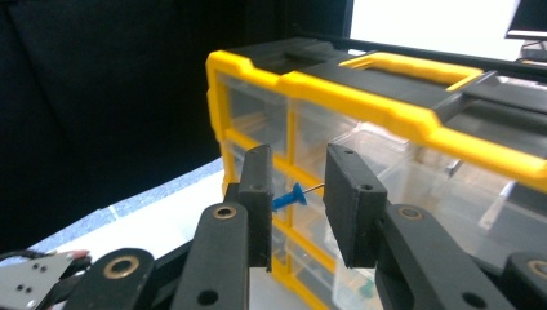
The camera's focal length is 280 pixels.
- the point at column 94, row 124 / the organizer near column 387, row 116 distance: 120 centimetres.
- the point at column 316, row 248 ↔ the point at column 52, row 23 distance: 109 centimetres.
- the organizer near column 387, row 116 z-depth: 19 centimetres.
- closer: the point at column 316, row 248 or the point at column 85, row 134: The point at column 316, row 248.
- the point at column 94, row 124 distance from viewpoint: 109 centimetres.
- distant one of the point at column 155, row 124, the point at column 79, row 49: The point at column 155, row 124.
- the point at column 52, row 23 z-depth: 90 centimetres.
